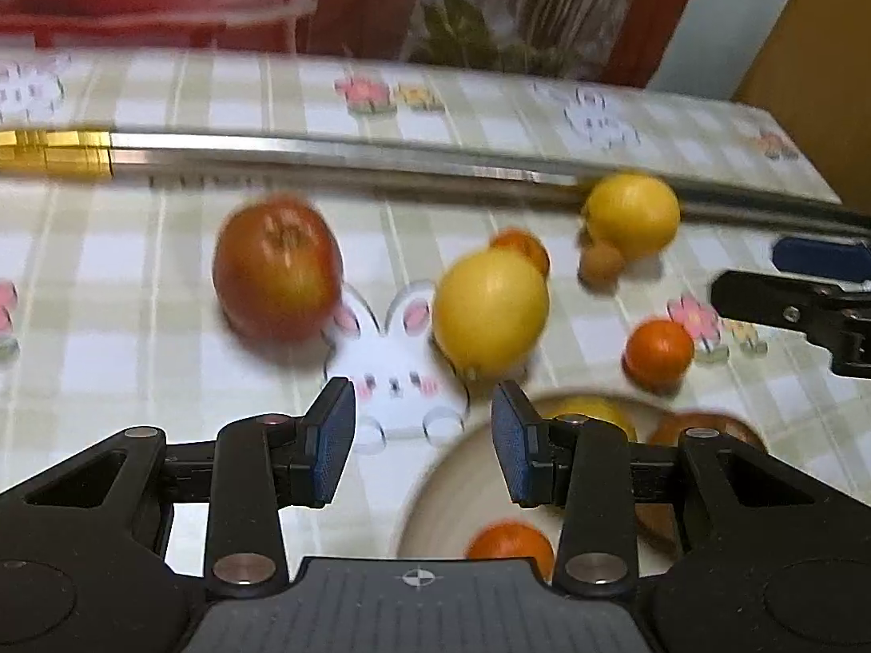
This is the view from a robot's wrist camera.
### Before I pick it up, is the big yellow lemon at [491, 316] wider than 9.1 cm? Reply YES or NO.
NO.

### Let me know the depth of the big yellow lemon at [491, 316]. Give it in centimeters.
25.8

### How far is the plate at [463, 495] from where the picture was taken (centimeters)?
23.4

